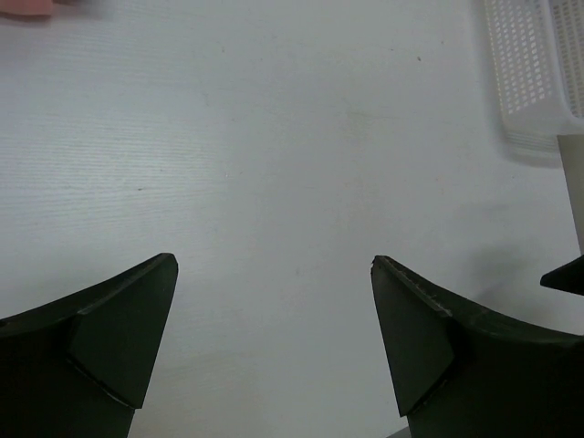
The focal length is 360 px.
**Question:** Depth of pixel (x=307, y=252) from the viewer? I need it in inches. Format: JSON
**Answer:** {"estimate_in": 15.1}

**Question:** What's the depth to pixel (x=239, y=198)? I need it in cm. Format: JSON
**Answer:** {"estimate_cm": 35.1}

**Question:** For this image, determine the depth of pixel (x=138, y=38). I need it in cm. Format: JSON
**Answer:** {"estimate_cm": 32.4}

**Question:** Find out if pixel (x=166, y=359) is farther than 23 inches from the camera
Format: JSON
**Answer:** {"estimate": false}

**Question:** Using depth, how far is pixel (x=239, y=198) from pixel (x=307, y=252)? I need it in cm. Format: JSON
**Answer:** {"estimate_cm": 9.4}

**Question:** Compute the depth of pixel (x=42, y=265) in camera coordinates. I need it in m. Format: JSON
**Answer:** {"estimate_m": 0.265}

